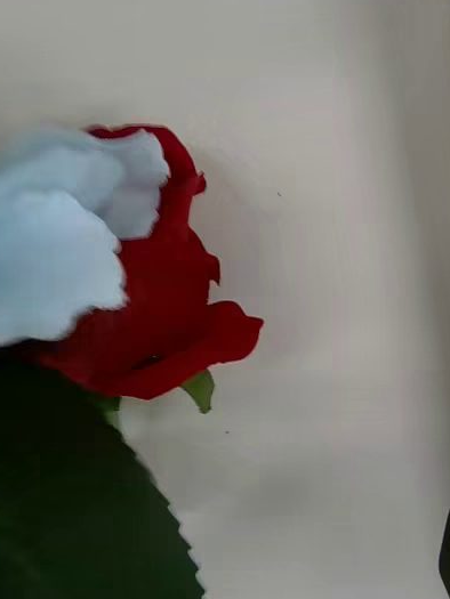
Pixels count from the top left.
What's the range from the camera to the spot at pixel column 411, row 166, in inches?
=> 5.7 in
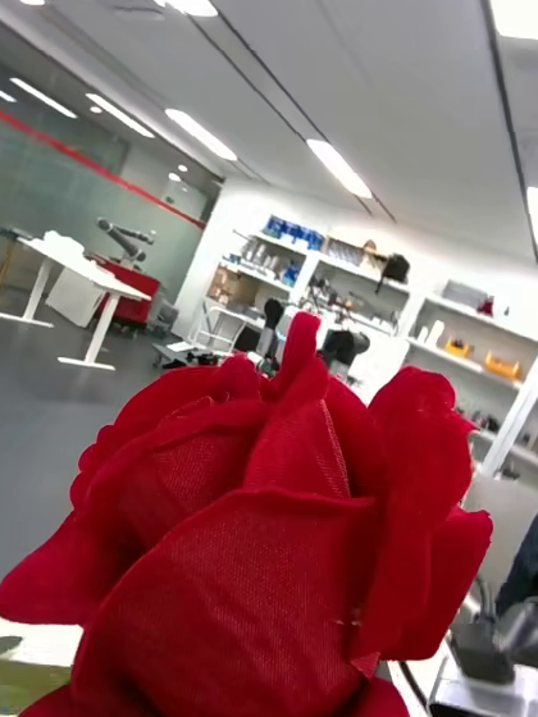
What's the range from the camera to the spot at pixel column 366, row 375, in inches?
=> 117.2 in
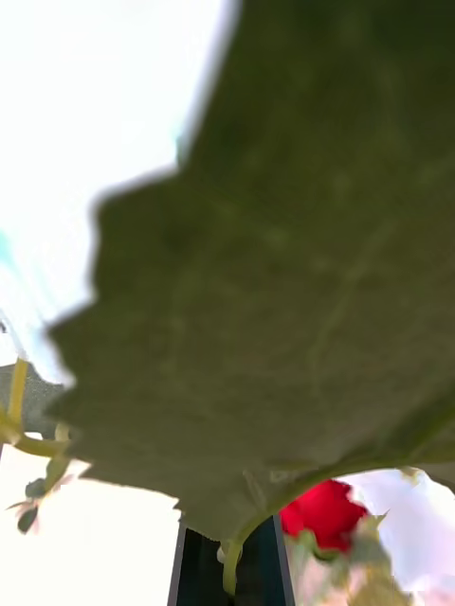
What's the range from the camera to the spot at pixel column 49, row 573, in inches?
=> 17.2 in
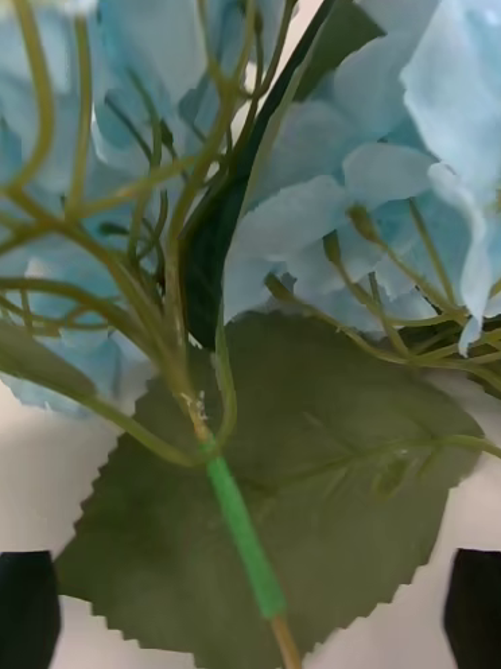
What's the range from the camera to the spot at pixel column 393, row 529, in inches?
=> 5.9 in
